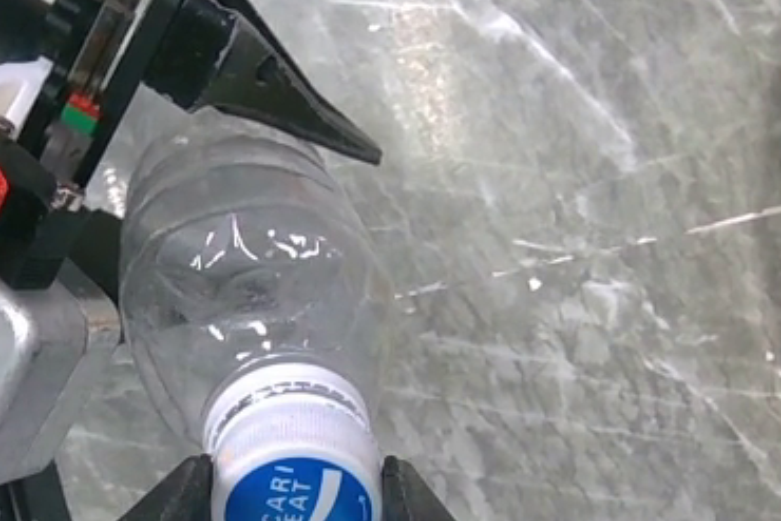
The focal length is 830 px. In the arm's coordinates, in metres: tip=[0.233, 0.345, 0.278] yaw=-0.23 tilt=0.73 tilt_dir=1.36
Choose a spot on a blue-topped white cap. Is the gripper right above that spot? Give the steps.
Blue-topped white cap: pixel (294, 450)
Going straight down, the gripper lands at: (296, 479)
Gap right in the picture ≈ 0.001 m
Gap up in the picture ≈ 0.008 m
Picture right, in the arm's axes = (cos(yaw), sin(yaw)) = (cos(-0.23), sin(-0.23)) = (0.974, -0.228)
Picture up, in the arm's axes = (-sin(yaw), cos(yaw)) = (0.228, 0.974)
Move = gap right × picture right + gap up × picture up = 0.001 × (0.974, -0.228) + 0.008 × (0.228, 0.974) = (0.003, 0.008) m
Target = tip + move = (0.233, 0.345) + (0.003, 0.008) = (0.236, 0.353) m
Distance to move = √(0.003² + 0.008²) = 0.009 m
Lined up (within 0.02 m)? 0.009 < 0.02, so yes
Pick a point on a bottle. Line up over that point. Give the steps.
Bottle: pixel (256, 296)
Going straight down, the gripper lands at: (296, 479)
Gap right in the picture ≈ -0.009 m
Gap up in the picture ≈ 0.032 m
Picture right, in the arm's axes = (cos(yaw), sin(yaw)) = (cos(-0.23), sin(-0.23)) = (0.974, -0.228)
Picture up, in the arm's axes = (-sin(yaw), cos(yaw)) = (0.228, 0.974)
Move = gap right × picture right + gap up × picture up = -0.009 × (0.974, -0.228) + 0.032 × (0.228, 0.974) = (-0.001, 0.033) m
Target = tip + move = (0.233, 0.345) + (-0.001, 0.033) = (0.232, 0.378) m
Distance to move = √((-0.001)² + 0.033²) = 0.033 m
Already lined up (within 0.02 m)? 0.033 ≥ 0.02, so no
